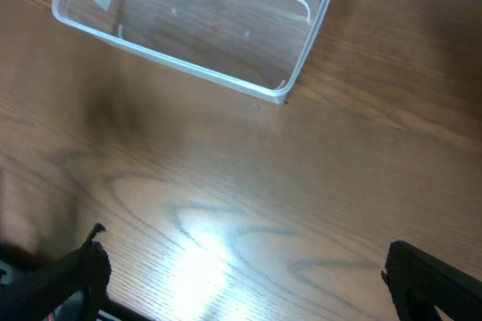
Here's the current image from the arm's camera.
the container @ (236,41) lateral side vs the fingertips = left
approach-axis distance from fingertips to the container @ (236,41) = 0.381 metres
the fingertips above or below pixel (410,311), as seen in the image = above
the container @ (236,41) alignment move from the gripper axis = 0.015 metres to the left, then 0.053 metres up
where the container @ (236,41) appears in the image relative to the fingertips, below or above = above
